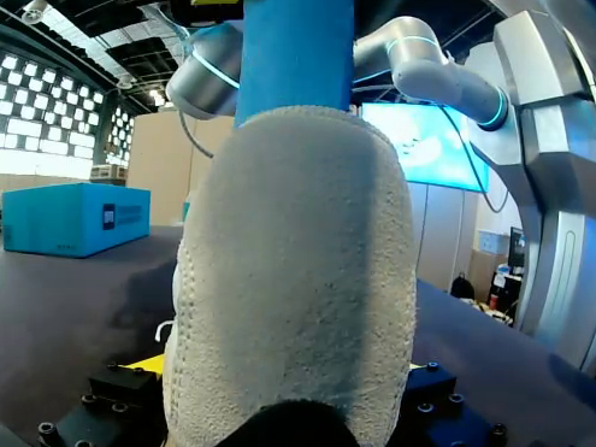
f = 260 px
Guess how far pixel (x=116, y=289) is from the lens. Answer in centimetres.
24.1 centimetres
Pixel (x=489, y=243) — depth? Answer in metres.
2.235 metres
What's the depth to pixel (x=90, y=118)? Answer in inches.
197.1 inches
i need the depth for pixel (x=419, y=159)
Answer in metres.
1.754 metres
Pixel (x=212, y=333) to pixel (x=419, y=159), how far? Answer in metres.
2.022 metres
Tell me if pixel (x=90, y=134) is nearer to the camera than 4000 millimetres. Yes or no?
no
